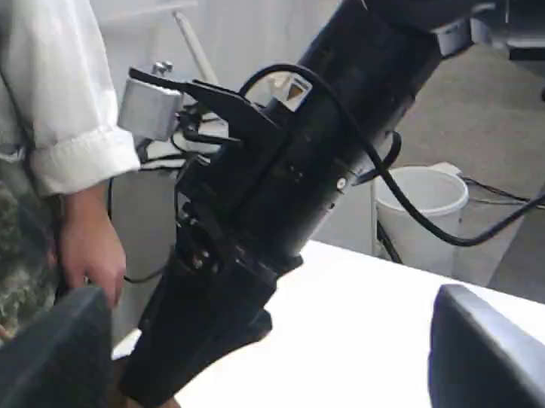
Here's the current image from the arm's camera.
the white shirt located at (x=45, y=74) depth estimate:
23.5 inches
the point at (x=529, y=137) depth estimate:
121.6 inches
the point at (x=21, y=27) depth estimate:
22.8 inches
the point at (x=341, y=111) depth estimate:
13.1 inches
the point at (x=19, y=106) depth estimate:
24.2 inches
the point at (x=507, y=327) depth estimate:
4.0 inches
